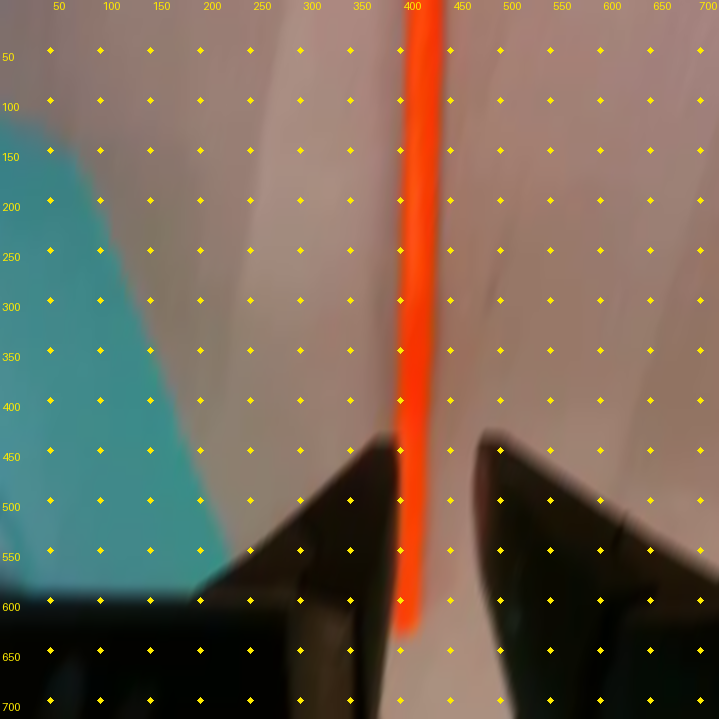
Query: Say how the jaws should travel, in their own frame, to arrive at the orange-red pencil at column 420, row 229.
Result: Left 0 centimetres, up 3 centimetres, forward 5 centimetres
